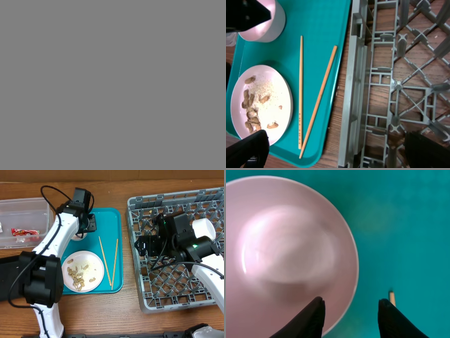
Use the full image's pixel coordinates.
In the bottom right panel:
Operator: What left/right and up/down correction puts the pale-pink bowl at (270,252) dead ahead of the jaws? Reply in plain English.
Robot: The end effector points straight at the pale-pink bowl at (270,252) after shifting 7.2 centimetres to the left and 0.4 centimetres up.
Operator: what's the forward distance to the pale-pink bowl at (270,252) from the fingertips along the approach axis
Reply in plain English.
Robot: Ignoring sideways offset, the pale-pink bowl at (270,252) is ahead of the fingertips along the approach axis by 5.9 centimetres.
